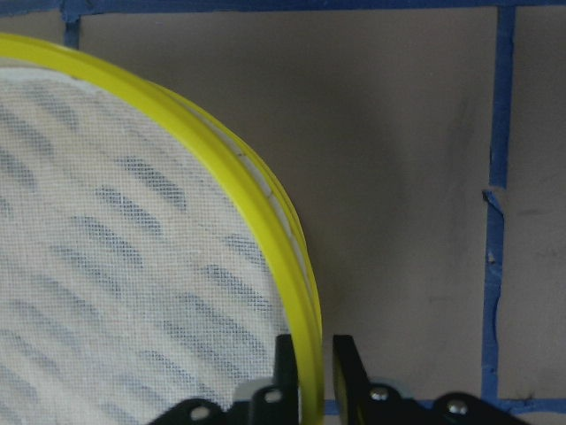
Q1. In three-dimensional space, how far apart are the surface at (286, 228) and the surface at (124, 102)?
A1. 7.1 centimeters.

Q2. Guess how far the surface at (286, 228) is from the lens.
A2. 12.3 centimeters.

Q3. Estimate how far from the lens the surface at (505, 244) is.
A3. 23.9 centimeters.

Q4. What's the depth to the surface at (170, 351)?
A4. 15.6 centimeters.

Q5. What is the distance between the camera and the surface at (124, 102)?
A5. 13.9 centimeters.

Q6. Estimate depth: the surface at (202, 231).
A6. 14.7 centimeters.

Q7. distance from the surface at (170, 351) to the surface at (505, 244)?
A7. 19.3 centimeters.

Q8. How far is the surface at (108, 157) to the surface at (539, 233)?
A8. 23.1 centimeters.

